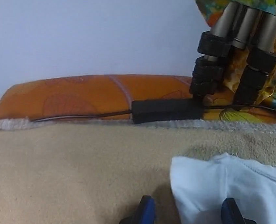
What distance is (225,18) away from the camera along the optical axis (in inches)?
5.93

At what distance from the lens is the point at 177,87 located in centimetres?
23.2

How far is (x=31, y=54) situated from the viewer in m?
0.24

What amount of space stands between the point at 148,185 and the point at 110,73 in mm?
167

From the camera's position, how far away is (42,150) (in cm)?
15.2

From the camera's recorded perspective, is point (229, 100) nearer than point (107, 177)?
No

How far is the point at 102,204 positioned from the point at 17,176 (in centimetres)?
7.7

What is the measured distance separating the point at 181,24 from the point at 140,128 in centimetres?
12.8

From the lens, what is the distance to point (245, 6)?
13.8 centimetres

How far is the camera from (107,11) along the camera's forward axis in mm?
206

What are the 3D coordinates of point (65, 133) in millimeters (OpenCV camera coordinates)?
(-62, 16, 165)

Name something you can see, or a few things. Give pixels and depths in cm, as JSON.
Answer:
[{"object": "wall", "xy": [68, 3], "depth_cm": 19.9}]

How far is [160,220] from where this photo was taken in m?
0.11

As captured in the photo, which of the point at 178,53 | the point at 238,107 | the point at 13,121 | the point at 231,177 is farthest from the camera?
the point at 178,53

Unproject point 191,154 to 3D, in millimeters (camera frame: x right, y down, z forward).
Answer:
(41, 33, 149)

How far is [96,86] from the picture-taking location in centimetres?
23.4

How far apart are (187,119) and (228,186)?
0.262 ft

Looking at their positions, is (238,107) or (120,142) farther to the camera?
(238,107)
